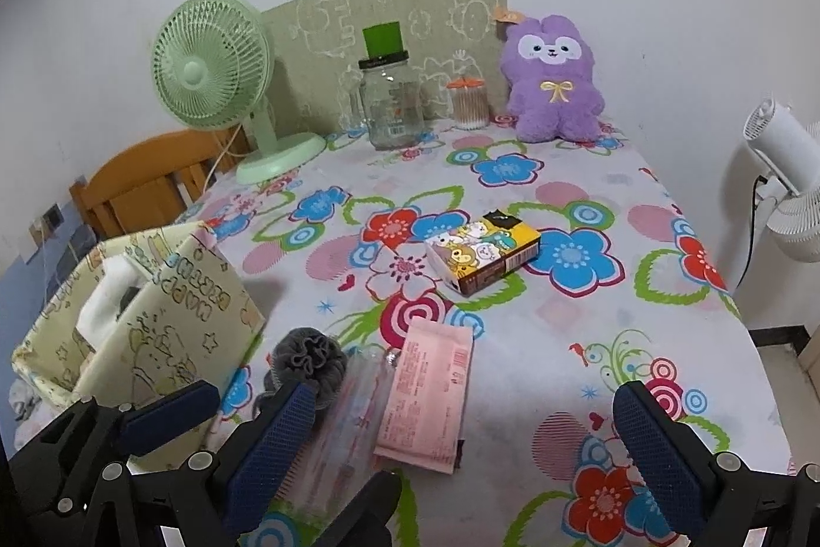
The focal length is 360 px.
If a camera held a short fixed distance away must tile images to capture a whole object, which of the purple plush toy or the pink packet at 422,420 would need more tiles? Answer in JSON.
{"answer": "the purple plush toy"}
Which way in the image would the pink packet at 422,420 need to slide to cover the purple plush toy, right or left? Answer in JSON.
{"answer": "right"}
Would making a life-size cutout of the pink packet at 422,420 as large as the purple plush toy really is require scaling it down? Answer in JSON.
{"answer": "no"}
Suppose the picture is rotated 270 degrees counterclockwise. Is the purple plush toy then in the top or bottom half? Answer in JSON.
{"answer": "bottom"}
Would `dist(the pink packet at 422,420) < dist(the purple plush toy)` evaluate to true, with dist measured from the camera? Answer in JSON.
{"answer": "yes"}
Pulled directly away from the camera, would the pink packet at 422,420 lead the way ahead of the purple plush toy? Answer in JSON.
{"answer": "no"}
